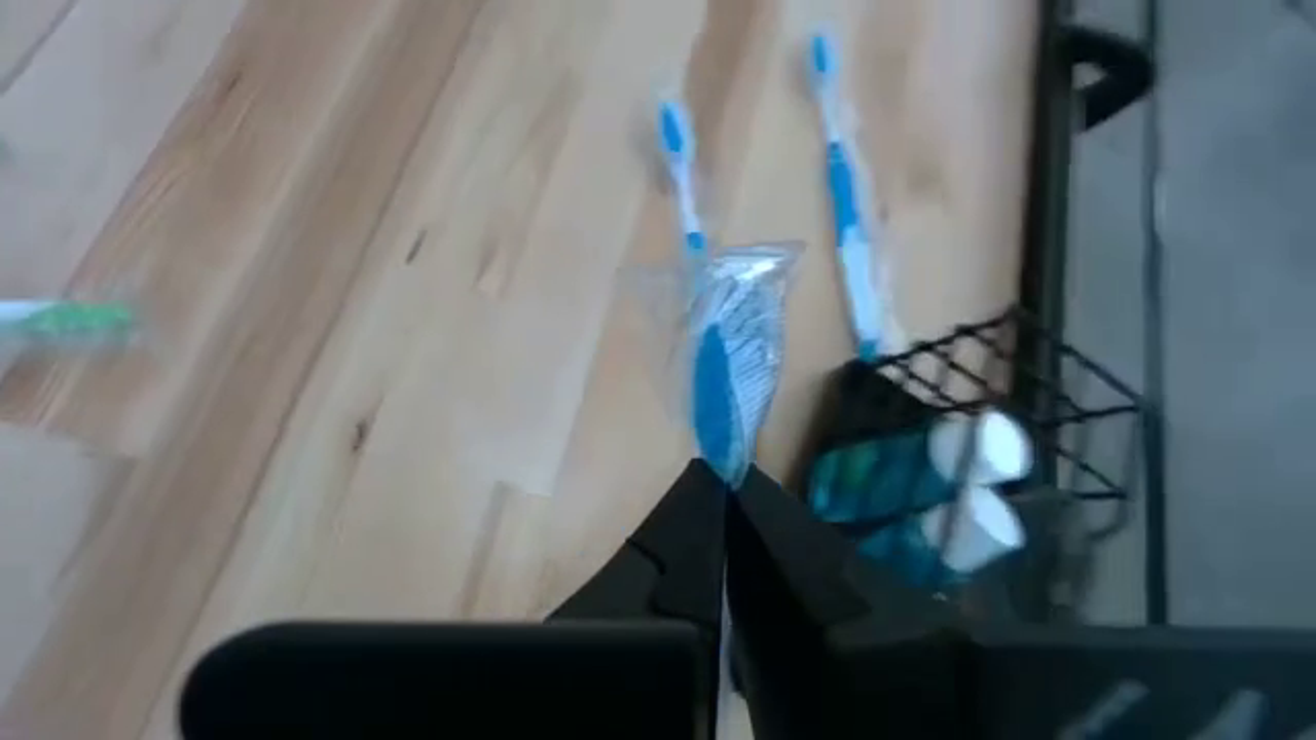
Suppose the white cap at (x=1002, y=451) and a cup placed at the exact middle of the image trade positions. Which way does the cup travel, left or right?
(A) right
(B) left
(A) right
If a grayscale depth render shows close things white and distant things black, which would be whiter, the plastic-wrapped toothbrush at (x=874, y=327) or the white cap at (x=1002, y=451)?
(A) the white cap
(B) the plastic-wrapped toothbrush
(A) the white cap
